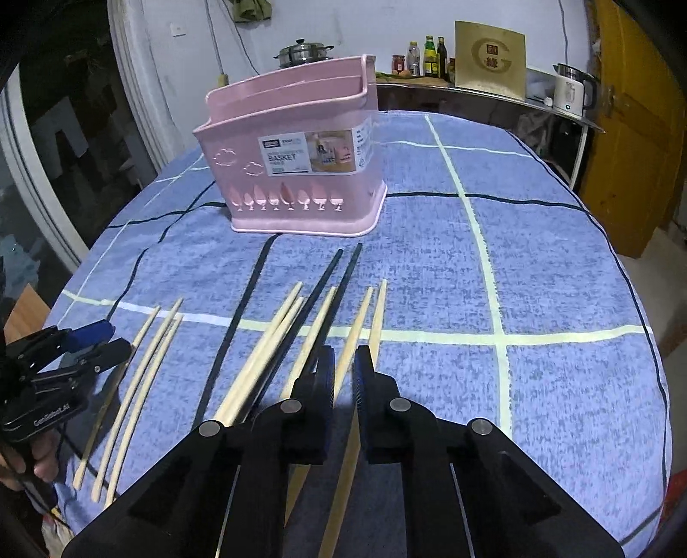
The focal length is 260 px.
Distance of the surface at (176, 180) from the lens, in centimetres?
40.1 cm
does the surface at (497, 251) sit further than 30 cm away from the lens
No
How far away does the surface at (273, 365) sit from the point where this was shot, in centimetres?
14.5 cm
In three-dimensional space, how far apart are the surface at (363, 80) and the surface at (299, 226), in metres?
0.132 m
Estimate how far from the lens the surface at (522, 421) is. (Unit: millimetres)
101 mm
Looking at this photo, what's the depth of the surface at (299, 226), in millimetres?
221 mm
